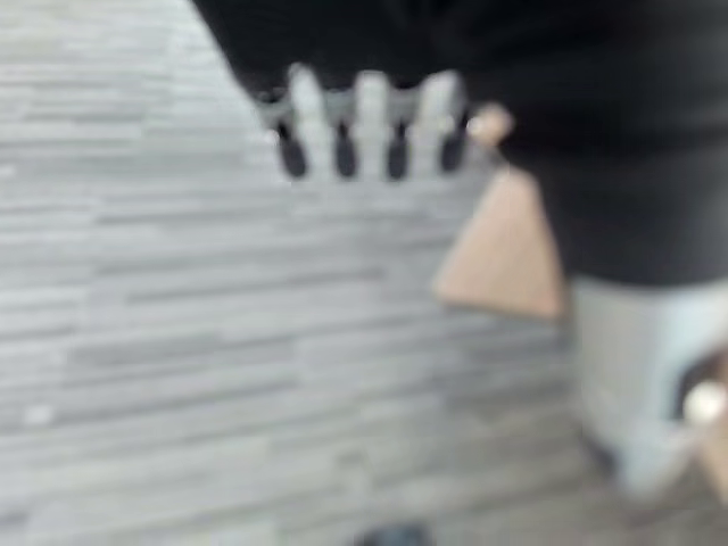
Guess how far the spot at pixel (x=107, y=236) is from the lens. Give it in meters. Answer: 0.612 meters
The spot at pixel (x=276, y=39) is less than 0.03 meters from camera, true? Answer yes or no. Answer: no
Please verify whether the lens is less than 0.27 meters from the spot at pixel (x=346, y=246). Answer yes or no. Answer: no
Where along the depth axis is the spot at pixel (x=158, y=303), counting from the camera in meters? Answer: 0.555 meters
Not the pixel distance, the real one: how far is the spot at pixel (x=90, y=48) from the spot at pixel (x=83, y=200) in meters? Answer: 0.608 meters
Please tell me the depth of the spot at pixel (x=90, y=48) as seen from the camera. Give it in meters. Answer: 0.939 meters
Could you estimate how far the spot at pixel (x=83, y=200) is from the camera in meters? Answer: 0.648 meters
